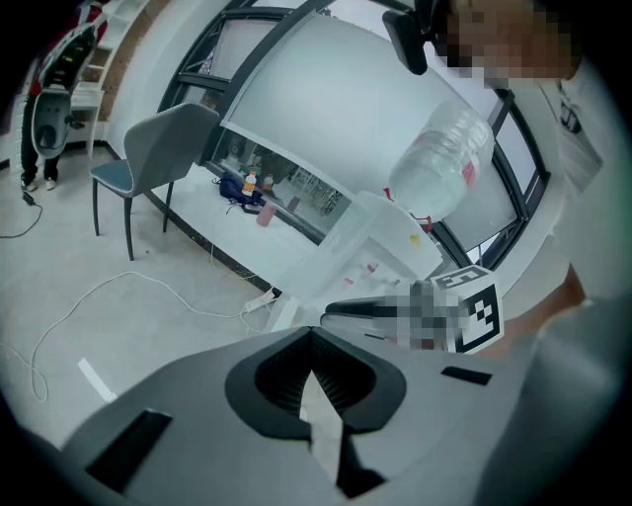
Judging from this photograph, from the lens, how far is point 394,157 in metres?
0.81

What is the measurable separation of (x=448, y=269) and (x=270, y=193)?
1.83m

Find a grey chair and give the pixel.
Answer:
(148, 148)

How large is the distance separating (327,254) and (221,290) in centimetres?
68.0

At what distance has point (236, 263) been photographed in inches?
35.58

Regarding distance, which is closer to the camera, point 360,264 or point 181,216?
point 360,264

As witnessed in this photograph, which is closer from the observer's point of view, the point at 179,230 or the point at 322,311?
the point at 322,311

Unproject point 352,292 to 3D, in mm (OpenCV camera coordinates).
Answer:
(135, 141, 506)

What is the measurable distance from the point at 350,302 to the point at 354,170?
95.8cm

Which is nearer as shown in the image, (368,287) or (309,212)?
(368,287)

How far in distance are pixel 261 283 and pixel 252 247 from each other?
0.25m

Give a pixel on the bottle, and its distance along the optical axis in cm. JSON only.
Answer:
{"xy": [438, 163], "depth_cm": 30.9}

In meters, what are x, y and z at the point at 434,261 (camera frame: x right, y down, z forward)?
(0.381, 0.030, 0.393)

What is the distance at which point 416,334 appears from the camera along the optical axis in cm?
11.7

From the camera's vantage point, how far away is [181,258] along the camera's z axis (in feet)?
2.45

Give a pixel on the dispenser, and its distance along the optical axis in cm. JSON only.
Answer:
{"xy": [380, 243], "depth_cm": 38.2}

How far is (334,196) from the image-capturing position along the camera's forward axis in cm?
106.0

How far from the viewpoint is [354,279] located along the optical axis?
1.572 feet

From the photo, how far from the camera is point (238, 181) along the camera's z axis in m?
0.88

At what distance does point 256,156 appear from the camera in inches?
40.20
